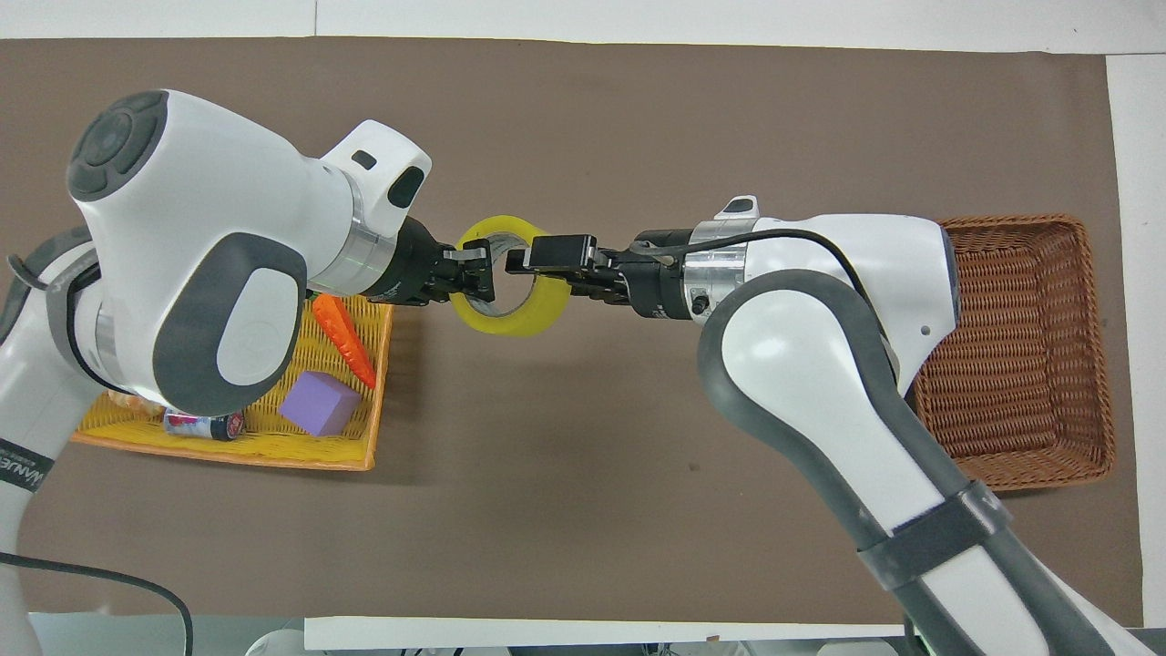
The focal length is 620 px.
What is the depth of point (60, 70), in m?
0.89
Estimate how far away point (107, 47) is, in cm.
88.8
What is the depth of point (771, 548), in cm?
82.5
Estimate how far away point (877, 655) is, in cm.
86.0
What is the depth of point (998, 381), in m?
0.83
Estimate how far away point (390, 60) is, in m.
0.88
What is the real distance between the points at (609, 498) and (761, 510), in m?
0.20
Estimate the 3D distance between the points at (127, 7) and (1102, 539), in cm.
154.2
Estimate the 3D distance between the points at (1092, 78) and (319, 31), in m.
1.10
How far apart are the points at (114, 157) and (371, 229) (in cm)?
14.8
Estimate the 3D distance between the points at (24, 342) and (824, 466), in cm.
46.1
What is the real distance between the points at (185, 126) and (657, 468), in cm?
66.9
